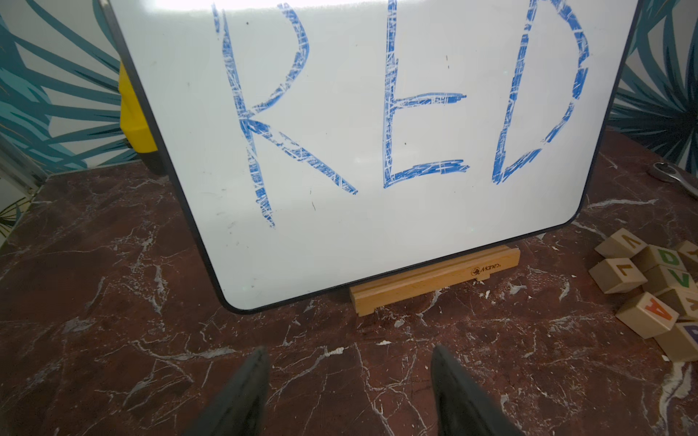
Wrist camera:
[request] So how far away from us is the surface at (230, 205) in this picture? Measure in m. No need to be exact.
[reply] About 0.20 metres.
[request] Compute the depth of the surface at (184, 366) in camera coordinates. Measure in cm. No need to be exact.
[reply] Approximately 25 centimetres.
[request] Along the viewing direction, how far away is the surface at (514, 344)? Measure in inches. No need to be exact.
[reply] The surface at (514, 344) sits about 11 inches away.
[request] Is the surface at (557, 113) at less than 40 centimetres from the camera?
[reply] yes
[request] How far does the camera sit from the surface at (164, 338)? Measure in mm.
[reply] Its depth is about 270 millimetres.
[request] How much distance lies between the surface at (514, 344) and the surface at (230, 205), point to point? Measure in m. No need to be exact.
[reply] About 0.32 metres.
